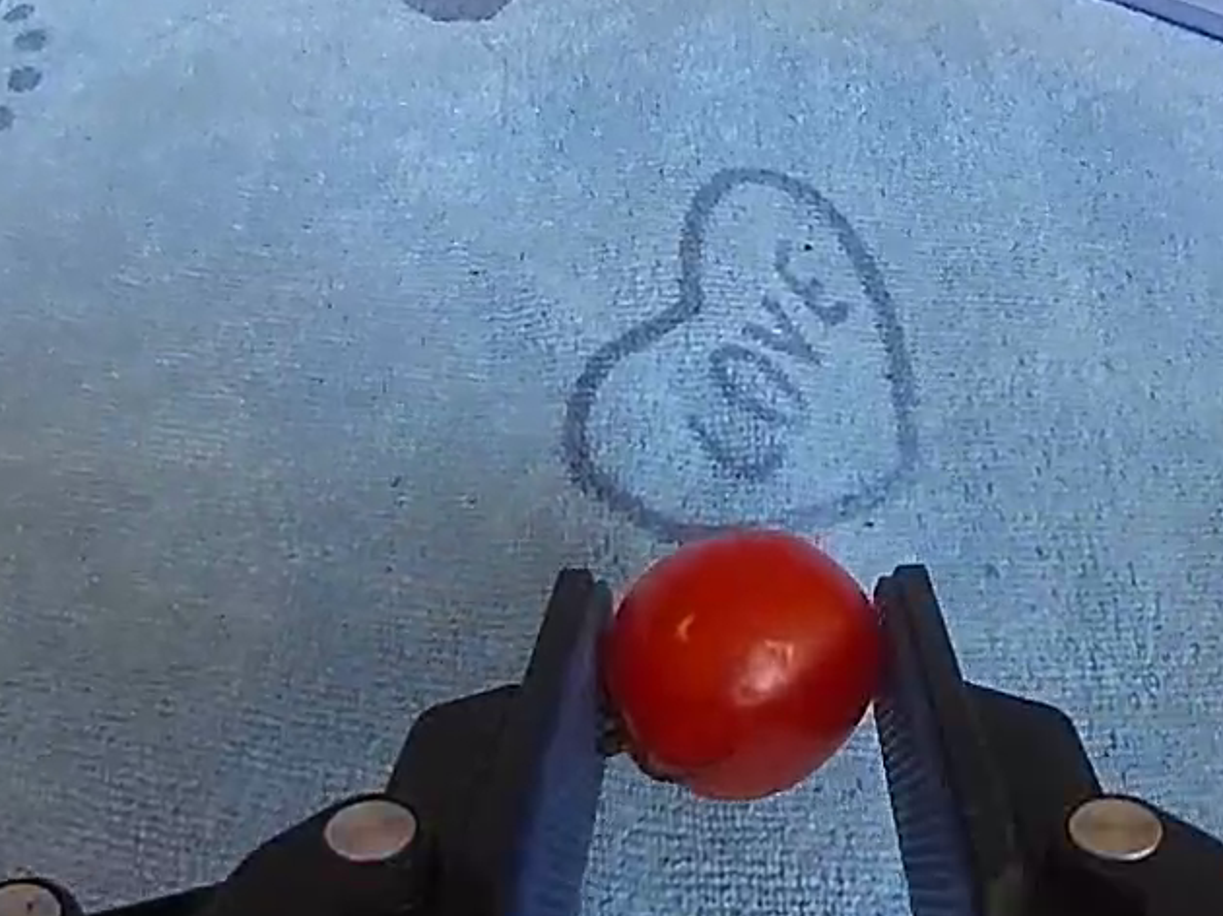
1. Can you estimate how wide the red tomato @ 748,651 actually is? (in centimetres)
Something like 2.7 centimetres.
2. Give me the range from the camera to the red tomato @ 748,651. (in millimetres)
Roughly 108 millimetres from the viewpoint.
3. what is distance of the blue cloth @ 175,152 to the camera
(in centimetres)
Estimated at 21.5 centimetres.
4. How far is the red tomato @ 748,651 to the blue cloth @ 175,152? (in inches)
Around 6.6 inches, point to point.
